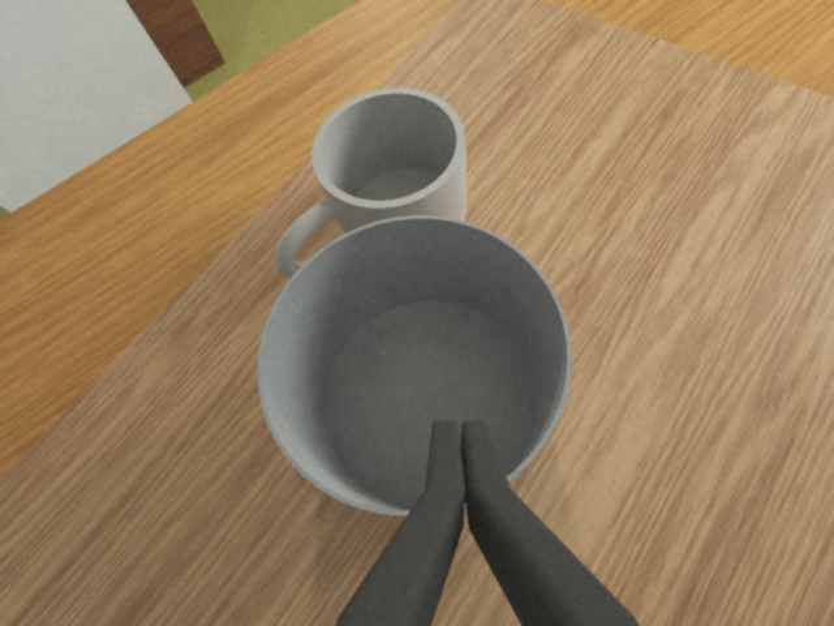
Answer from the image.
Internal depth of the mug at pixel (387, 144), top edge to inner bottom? 5.6 cm
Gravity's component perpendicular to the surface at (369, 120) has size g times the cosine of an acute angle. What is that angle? 89°
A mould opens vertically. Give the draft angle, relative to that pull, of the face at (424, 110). 0°
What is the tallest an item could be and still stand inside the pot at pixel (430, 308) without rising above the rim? 7.3 cm
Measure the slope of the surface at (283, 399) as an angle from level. 88°
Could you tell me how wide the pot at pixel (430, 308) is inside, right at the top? 11.3 cm
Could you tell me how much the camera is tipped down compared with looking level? 65°
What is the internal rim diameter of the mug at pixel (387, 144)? 6.8 cm
